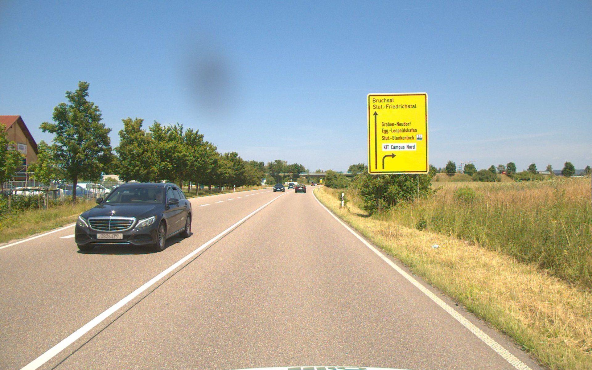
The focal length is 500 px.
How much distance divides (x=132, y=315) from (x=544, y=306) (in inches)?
191

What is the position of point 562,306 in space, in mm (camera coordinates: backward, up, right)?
(-5952, -1423, 3125)

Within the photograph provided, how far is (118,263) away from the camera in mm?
9384

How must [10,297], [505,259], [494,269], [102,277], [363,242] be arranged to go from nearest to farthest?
[10,297]
[102,277]
[494,269]
[505,259]
[363,242]

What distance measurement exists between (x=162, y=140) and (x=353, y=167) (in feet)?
120

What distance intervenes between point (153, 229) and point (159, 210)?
45 cm

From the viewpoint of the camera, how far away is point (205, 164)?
6457cm

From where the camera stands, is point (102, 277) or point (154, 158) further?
point (154, 158)

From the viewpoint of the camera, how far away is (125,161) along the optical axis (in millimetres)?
43506

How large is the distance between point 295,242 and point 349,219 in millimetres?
7691

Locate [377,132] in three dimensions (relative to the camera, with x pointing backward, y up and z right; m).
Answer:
(-22.84, 2.19, 3.50)

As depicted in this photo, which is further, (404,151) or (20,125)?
(20,125)

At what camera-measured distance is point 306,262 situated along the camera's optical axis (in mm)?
9647

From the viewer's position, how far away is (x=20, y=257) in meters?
9.77

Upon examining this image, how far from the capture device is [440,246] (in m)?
11.9

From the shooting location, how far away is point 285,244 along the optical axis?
1244 cm

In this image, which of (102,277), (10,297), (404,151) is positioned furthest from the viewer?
(404,151)

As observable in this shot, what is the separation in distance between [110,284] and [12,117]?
3026 inches

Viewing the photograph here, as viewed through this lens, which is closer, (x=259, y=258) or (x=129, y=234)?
(x=259, y=258)

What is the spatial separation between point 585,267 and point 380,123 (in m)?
15.7

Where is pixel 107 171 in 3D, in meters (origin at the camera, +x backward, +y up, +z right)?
(-35.90, 0.70, -13.96)

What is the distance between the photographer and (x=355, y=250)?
11573 millimetres

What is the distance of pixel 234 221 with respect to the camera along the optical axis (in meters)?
19.4
